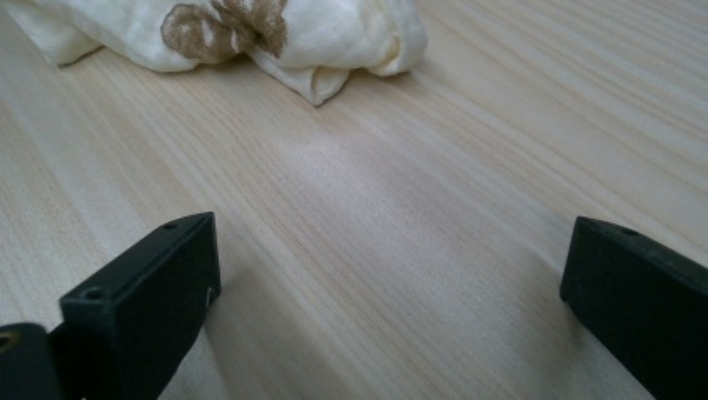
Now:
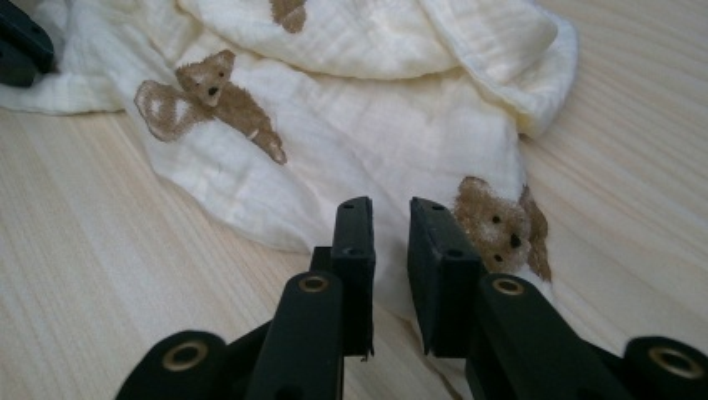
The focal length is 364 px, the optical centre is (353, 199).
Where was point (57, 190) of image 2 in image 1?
[22, 138]
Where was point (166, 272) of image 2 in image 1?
hidden
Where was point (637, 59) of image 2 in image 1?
out of view
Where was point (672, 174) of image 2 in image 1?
out of view
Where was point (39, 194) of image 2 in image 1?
out of view
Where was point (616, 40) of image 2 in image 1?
out of view
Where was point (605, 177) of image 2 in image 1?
[685, 109]
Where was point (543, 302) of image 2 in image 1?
on the gripper
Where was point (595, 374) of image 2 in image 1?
on the gripper
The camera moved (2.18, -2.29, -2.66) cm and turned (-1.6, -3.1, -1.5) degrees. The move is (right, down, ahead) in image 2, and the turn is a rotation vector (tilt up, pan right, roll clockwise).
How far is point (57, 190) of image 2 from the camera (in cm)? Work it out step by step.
In image 1: (22, 138)
Lens distortion: small
Corrected for the turn = (22, 138) rotated by (1.6, 3.1, 1.5) degrees = (56, 122)
Parallax in y = 122 - 190 = -68 px
Pixels from centre = 122 - 199 = -77 px
Depth = (focal length * move down - pixels from centre * move ahead) / parallax = (364 * (-2.29) - (-77) * (-2.66)) / (-68) = (-833.56 - 204.82) / (-68) = -1038.38 / (-68) = 15.3 cm
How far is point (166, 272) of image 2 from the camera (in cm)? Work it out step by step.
In image 1: hidden, so can't triangulate
Depth by eye ≈ 13.5 cm
